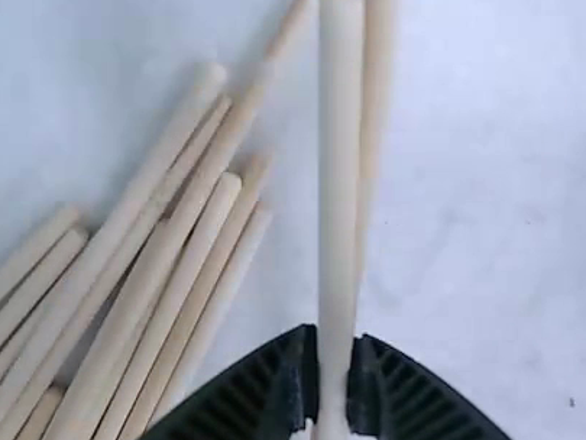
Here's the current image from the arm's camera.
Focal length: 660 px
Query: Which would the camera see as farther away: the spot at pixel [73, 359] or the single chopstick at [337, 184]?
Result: spot at pixel [73, 359]
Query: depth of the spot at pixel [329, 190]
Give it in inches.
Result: 4.7
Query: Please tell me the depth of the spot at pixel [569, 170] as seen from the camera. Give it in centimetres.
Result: 16.3
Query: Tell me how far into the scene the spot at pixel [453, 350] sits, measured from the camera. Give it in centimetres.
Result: 17.9
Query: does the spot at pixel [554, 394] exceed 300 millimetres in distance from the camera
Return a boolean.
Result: false
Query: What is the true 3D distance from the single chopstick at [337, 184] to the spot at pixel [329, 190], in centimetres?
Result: 0.2
